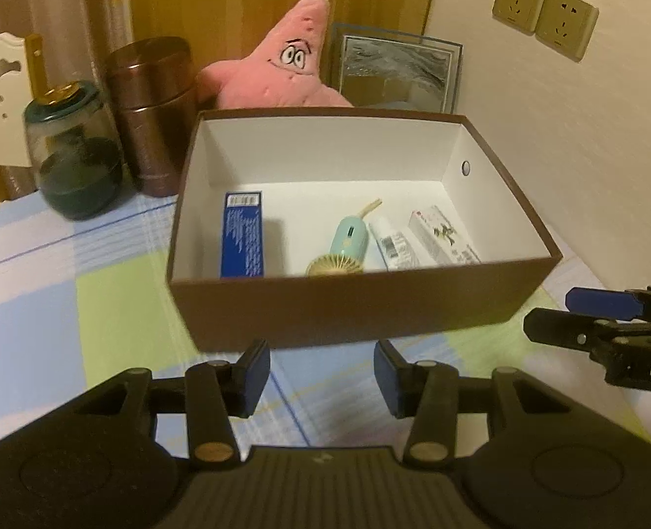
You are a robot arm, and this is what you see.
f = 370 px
**Question:** Checking: how far is pixel (123, 179) from my camera right now? Measure in m. Leave out the unit.
**Answer:** 0.467

**Question:** What's the straight distance from pixel (576, 250) over to pixel (555, 56)? Measure in m. Leave out the unit.
**Answer:** 0.296

**Question:** What's the z-distance of pixel (78, 515) from the camera? Measure in m. Leave out the unit.
**Answer:** 0.037

**Question:** What is the depth value of pixel (170, 14)? Measure in m. Leave out the unit.
**Answer:** 0.362

**Question:** Give me the range from the camera to pixel (435, 185). Measure in m. Leave out the unit.
**Answer:** 0.522

